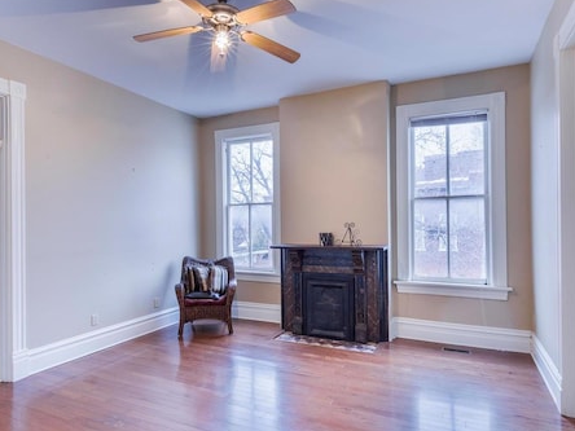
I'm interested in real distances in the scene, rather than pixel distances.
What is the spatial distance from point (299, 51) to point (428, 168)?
1.88 metres

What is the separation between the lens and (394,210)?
171 inches

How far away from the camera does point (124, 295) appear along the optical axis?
14.2 feet

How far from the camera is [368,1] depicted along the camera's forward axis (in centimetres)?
270

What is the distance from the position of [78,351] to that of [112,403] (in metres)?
1.22

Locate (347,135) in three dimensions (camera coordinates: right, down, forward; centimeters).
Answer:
(68, -90, 439)

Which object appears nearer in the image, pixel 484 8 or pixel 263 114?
pixel 484 8

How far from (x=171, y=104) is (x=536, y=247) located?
429cm

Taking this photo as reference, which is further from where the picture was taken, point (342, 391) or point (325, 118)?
point (325, 118)

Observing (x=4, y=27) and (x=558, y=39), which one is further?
(x=4, y=27)

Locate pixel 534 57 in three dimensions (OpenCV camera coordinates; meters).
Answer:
(2.21, -1.42, 3.54)

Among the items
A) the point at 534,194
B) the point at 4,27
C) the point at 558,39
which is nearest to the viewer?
the point at 558,39

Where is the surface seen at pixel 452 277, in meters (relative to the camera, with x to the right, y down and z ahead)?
(1.73, 0.65, 4.12)

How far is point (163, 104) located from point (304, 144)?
73.5 inches

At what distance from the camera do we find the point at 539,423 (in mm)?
2430

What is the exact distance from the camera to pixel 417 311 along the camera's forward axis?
424 centimetres

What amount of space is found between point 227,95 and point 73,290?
2682 mm

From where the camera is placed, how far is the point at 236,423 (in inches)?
97.2

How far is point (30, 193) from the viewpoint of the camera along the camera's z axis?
3.35m

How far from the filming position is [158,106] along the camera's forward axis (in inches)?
190

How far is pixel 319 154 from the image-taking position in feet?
15.0

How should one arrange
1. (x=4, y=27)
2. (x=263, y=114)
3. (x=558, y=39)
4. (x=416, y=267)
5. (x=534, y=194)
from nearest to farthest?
(x=558, y=39), (x=4, y=27), (x=534, y=194), (x=416, y=267), (x=263, y=114)

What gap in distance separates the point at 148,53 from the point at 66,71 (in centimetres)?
92
